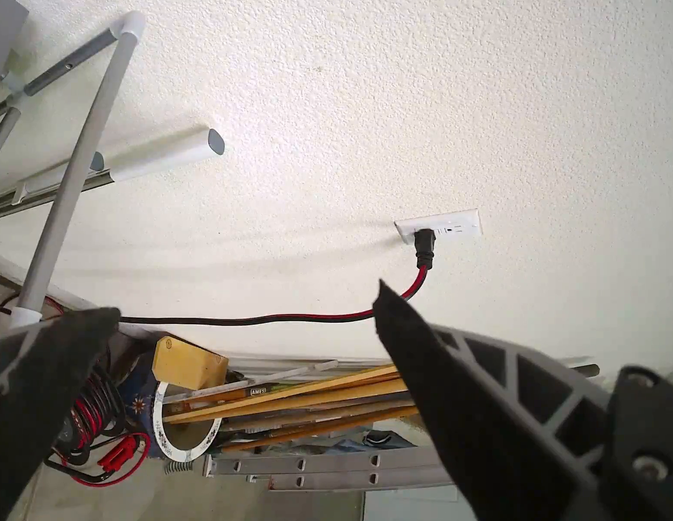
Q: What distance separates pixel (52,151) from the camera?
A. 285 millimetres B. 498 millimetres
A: B. 498 millimetres
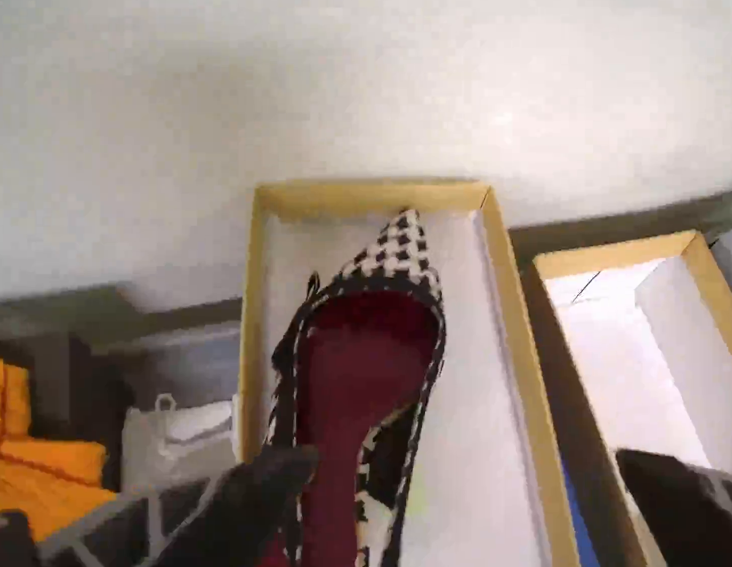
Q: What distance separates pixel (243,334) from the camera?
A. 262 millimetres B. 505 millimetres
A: A. 262 millimetres
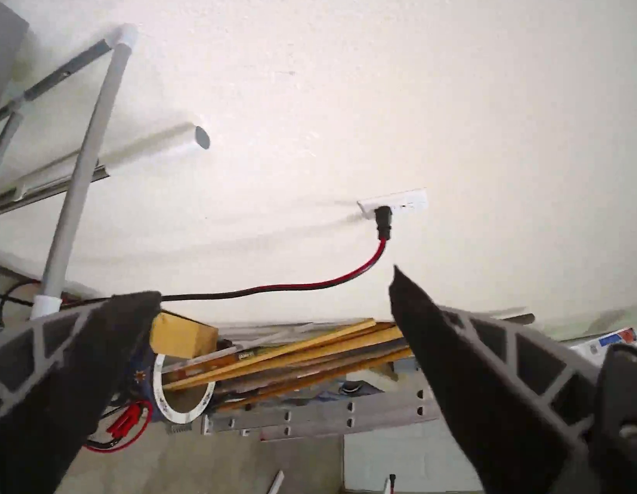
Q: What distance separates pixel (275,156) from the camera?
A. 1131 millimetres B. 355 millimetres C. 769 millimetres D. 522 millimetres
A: D. 522 millimetres
